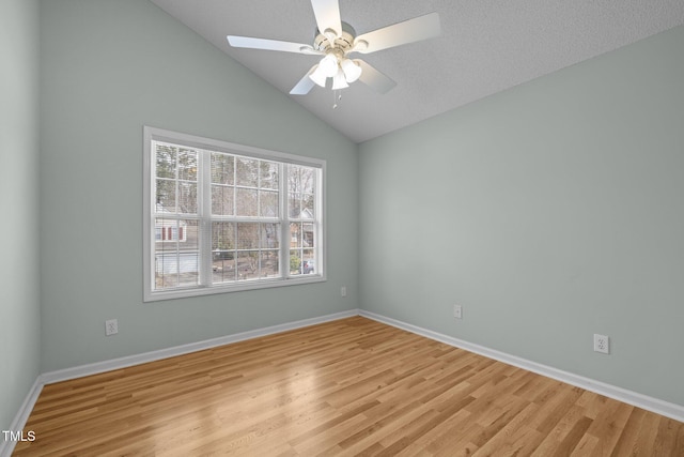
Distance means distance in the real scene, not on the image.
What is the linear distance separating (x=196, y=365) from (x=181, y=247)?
1.13 m

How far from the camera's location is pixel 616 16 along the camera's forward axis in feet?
6.77

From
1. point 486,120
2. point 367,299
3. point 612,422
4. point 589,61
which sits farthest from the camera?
point 367,299

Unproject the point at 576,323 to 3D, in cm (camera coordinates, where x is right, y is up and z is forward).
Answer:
(184, -75, 247)

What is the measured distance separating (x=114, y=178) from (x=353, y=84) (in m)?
2.44

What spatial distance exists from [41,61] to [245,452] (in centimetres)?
319

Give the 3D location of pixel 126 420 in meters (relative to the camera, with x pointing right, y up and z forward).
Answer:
(-1.36, -1.21, 1.99)

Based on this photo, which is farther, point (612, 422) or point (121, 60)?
point (121, 60)

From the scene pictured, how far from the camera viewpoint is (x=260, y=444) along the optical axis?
1752 mm

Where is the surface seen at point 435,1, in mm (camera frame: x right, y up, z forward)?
(674, 1633, 2268)

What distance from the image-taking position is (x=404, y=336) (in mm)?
3580

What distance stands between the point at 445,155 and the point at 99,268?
3453 mm

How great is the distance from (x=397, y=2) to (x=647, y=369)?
3133 mm

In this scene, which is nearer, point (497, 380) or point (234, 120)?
point (497, 380)

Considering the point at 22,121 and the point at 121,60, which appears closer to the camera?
the point at 22,121

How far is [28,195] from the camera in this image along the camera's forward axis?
2.17 meters

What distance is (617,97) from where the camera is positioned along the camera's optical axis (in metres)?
2.28

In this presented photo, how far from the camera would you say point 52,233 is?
249cm

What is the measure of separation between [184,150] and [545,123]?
3349 millimetres

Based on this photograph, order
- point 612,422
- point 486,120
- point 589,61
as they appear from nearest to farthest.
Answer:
point 612,422 < point 589,61 < point 486,120

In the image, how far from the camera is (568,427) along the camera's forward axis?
191 cm

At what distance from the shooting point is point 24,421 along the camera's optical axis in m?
1.95

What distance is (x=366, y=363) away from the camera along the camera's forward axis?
286 centimetres
